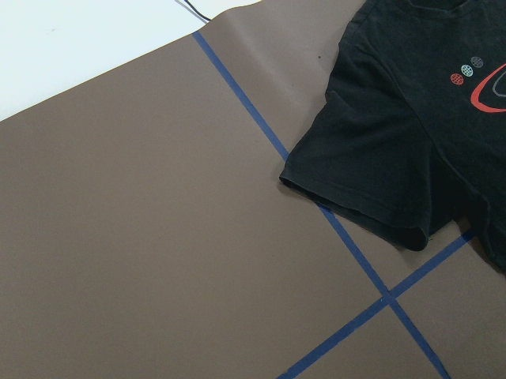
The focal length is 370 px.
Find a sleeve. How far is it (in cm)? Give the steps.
Pixel: (366, 162)
Opposite edges: (317, 114), (448, 185)
Apparent span = sqrt((448 - 317)**2 + (185 - 114)**2) = 149 px
Actual span ~ 17.4 cm
Depth = focal length * actual span / apparent span = 370 * 17.4 / 149 = 43.2 cm
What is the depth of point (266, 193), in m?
0.419
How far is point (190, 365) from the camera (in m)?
0.357
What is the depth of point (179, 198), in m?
0.409
